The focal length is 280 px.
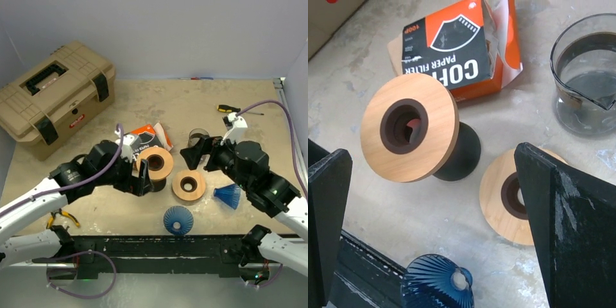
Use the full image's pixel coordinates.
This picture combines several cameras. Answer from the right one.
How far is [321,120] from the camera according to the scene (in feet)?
1.832

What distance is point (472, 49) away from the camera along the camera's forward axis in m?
0.384

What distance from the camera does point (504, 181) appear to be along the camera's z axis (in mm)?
370

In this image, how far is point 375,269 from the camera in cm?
44.3

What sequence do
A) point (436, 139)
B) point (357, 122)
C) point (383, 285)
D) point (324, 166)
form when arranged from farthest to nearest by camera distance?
point (357, 122)
point (383, 285)
point (436, 139)
point (324, 166)

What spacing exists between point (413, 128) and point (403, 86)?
4.9 centimetres

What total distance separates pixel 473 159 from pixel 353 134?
258 mm

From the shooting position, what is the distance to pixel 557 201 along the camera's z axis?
101 millimetres

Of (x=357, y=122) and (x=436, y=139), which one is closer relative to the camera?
(x=436, y=139)

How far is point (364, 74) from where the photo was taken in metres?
0.533

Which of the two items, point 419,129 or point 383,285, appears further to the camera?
point 383,285

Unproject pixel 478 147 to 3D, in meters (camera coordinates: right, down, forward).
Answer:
(0.022, -0.010, 0.411)

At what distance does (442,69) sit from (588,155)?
8.78 inches

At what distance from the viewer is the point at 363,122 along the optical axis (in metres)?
0.319

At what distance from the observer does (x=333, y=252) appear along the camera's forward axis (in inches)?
4.58

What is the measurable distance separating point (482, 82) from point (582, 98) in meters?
0.141

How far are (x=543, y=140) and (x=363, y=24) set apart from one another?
432 millimetres

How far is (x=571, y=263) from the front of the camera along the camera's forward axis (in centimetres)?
9.4

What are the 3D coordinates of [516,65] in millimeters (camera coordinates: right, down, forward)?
(69, -114, 372)

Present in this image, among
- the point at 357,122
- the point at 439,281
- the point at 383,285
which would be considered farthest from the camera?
the point at 357,122

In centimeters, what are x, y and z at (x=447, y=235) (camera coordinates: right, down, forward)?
(-2.4, 12.4, 42.1)

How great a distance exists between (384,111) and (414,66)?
132 millimetres

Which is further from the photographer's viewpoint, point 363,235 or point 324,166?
point 363,235
